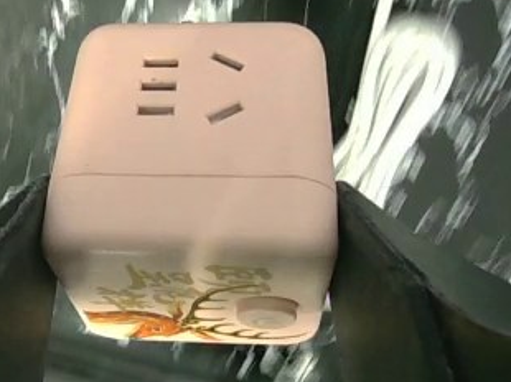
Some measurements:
Q: What's the camera depth reading for the plug seen at (192, 208) in mm? Format: JSON
A: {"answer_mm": 121}
Q: More than 100 mm wide: is that true of the plug seen at (192, 208)? Format: JSON
A: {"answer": false}
